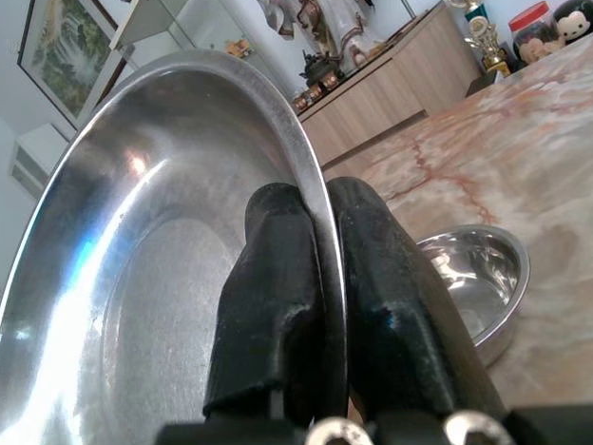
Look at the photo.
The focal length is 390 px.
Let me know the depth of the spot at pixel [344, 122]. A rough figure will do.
It's roughly 107 cm from the lens.

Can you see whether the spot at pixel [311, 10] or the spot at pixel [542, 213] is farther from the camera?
Probably the spot at pixel [311, 10].

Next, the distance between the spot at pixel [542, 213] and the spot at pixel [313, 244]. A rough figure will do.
It's about 34 cm.

